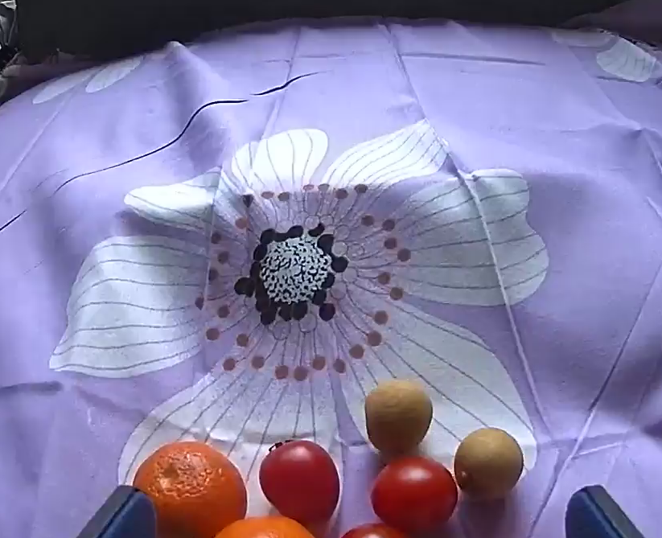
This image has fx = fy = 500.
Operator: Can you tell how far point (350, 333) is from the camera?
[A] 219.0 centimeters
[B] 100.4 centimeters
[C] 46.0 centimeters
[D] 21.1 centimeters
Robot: [D] 21.1 centimeters
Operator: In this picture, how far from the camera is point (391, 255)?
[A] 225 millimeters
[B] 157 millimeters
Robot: [A] 225 millimeters
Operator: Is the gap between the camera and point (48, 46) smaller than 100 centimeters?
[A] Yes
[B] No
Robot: [A] Yes
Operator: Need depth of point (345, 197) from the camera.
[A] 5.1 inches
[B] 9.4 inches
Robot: [B] 9.4 inches
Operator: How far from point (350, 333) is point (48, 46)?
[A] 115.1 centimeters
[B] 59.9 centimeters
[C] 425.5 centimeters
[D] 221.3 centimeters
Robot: [B] 59.9 centimeters
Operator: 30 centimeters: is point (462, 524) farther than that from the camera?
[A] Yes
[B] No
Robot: [B] No
